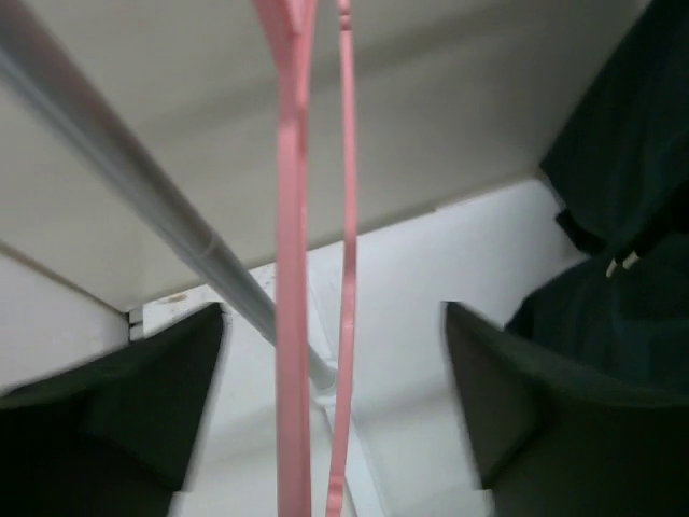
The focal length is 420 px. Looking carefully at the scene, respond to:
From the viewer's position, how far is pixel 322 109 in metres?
0.42

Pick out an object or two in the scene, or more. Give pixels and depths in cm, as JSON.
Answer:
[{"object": "grey rail", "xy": [163, 206], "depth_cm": 16.4}]

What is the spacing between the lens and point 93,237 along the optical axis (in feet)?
1.62

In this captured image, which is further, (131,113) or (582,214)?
(582,214)

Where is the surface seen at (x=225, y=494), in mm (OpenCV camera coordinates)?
(-150, 283, 514)

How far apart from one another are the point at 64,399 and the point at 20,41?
0.293 feet

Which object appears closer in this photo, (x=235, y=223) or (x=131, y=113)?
(x=131, y=113)

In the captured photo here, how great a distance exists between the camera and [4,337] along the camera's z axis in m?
0.45

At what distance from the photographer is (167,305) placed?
64.2 centimetres

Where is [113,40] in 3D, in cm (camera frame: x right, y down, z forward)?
(-17.7, -16.9, 31.4)

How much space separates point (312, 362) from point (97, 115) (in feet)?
1.09

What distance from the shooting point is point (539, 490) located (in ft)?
0.26

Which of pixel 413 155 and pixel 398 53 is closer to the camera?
pixel 398 53

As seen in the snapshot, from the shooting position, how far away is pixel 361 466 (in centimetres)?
49.3

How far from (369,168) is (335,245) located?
16.1 cm

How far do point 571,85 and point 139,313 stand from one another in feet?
2.20

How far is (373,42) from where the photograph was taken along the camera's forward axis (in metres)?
0.37

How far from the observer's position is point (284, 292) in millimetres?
128
